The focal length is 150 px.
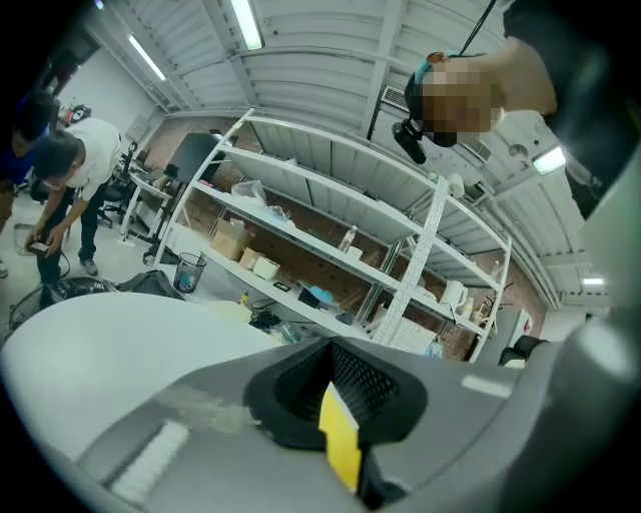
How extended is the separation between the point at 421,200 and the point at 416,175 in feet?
1.056

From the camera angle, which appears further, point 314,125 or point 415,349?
point 314,125

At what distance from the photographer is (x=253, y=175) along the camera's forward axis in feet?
4.555

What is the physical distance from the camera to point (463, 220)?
40.88 inches

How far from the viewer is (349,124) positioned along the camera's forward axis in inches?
61.49

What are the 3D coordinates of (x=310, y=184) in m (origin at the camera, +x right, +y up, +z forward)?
(-0.100, 0.584, 1.117)

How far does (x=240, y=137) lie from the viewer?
165.7 centimetres

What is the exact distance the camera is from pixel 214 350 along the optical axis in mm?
223

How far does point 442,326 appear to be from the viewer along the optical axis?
4.676ft

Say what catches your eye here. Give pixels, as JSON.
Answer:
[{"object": "thin yellow strip", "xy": [341, 445]}, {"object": "white tabletop", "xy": [101, 351]}]

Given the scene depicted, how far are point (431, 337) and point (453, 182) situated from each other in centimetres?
128.1

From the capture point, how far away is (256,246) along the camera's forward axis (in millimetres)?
1517

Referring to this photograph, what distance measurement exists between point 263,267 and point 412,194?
1.355 meters

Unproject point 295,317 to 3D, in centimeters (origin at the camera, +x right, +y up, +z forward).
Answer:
(-25.8, -54.1, 134.2)

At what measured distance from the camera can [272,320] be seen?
1.214m

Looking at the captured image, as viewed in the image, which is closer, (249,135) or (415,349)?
(415,349)

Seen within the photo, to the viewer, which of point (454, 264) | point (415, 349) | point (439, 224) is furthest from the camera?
point (439, 224)

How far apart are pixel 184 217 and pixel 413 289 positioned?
6.491ft
